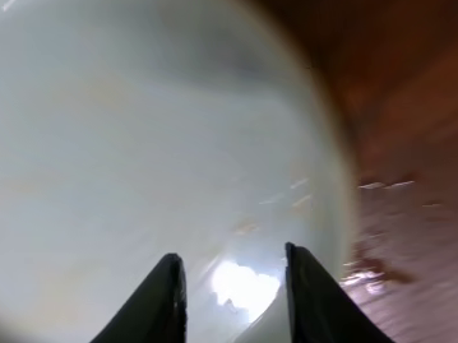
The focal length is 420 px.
### In this image, is the plate at 91,123 less than 9 inches from the tips of the fingers? Return JSON.
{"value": true}

